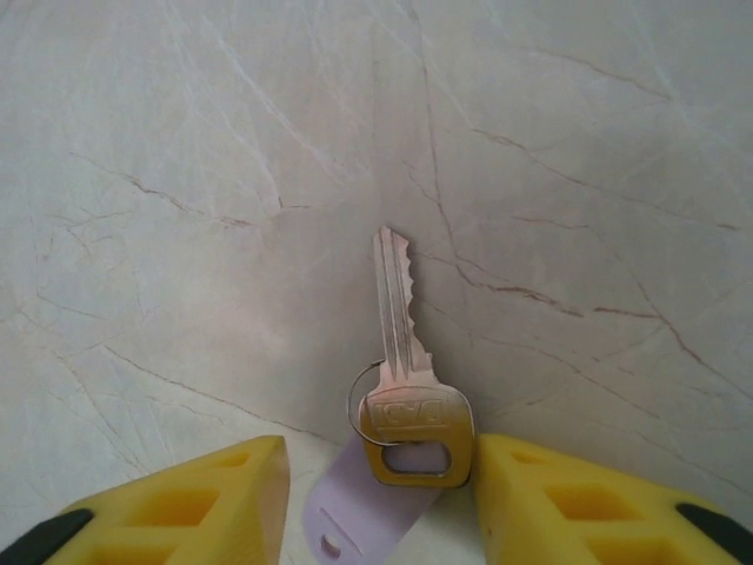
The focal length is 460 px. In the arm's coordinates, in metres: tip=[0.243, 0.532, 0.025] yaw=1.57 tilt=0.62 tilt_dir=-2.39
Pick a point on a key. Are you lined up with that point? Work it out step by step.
Key: at (412, 411)
Where the gripper would land if lowered straight down: (384, 453)
Error right in the picture: about 0.006 m
Error up in the picture: about 0.010 m
Picture right, in the arm's axes = (cos(yaw), sin(yaw)) = (cos(1.57), sin(1.57)) = (0.001, 1.000)
Picture up, in the arm's axes = (-sin(yaw), cos(yaw)) = (-1.000, 0.001)
Move = error right * picture right + error up * picture up = 0.006 * (0.001, 1.000) + 0.010 * (-1.000, 0.001) = (-0.010, 0.006) m
New position = tip + move = (0.243, 0.532) + (-0.010, 0.006) = (0.233, 0.538) m
Distance to move = sqrt((-0.010)^2 + 0.006^2) = 0.012 m
Lined up (within 0.02 m)? 0.012 < 0.02, so yes
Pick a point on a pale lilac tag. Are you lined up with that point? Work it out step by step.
Pale lilac tag: at (357, 517)
Where the gripper would land if lowered straight down: (384, 453)
Error right in the picture: about -0.010 m
Error up in the picture: about -0.019 m
Picture right, in the arm's axes = (cos(yaw), sin(yaw)) = (cos(1.57), sin(1.57)) = (0.001, 1.000)
Picture up, in the arm's axes = (-sin(yaw), cos(yaw)) = (-1.000, 0.001)
Move = error right * picture right + error up * picture up = -0.010 * (0.001, 1.000) + (-0.019) * (-1.000, 0.001) = (0.019, -0.010) m
New position = tip + move = (0.243, 0.532) + (0.019, -0.010) = (0.262, 0.522) m
Distance to move = sqrt(0.019^2 + (-0.010)^2) = 0.021 m
Lined up (within 0.02 m)? 0.021 >= 0.02, so no
